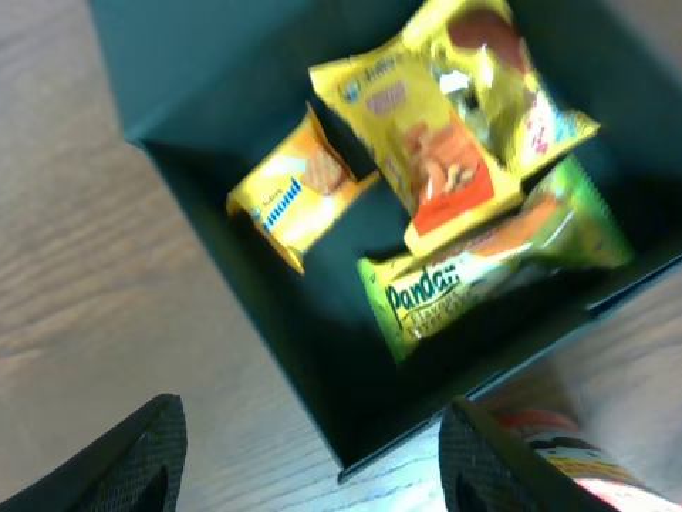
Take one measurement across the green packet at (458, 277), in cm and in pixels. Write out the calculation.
Real span ≈ 12.5 cm
Edges: (377, 317), (606, 205)
Span in the image = √((606 - 377)² + (317 - 205)²) = 255 px
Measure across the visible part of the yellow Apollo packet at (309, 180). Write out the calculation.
Real span ≈ 6.0 cm
Edges: (264, 235), (334, 151)
Span in the image = √((334 - 264)² + (235 - 151)²) = 109 px
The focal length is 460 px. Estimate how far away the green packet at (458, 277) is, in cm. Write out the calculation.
Depth = focal length × real span / span in the image = 460 × 12.5 / 255 = 22.5 cm
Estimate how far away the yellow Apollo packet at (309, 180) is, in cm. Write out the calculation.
Depth = focal length × real span / span in the image = 460 × 6.0 / 109 = 25.3 cm
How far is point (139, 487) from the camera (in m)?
0.074
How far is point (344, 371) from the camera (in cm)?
26.6
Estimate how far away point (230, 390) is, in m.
0.283
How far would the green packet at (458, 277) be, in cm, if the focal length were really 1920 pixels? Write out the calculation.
Depth = focal length × real span / span in the image = 1920 × 12.5 / 255 = 94.1 cm
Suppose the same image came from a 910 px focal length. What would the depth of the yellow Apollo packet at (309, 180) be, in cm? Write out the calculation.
Depth = focal length × real span / span in the image = 910 × 6.0 / 109 = 50.1 cm
